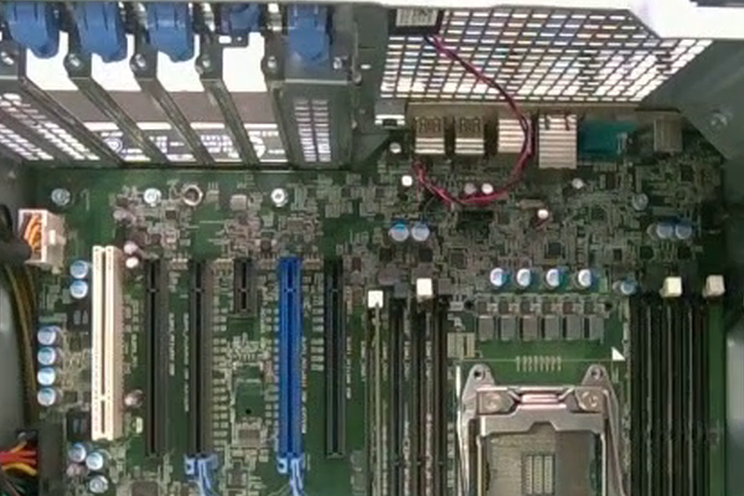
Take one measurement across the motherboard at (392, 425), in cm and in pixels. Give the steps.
Real size ≈ 30.8 cm
Endpoints: (68, 434), (721, 417)
Apparent size = √((721 - 68)² + (434 - 417)²) = 653 px
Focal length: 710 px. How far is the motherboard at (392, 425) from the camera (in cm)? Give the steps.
Distance = focal length · real size / apparent size = 710 · 30.8 / 653 = 33.5 cm
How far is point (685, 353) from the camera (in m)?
0.337
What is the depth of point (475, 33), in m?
0.234
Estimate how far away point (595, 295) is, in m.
0.337
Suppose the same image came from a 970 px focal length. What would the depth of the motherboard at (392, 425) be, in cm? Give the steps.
Distance = focal length · real size / apparent size = 970 · 30.8 / 653 = 45.8 cm
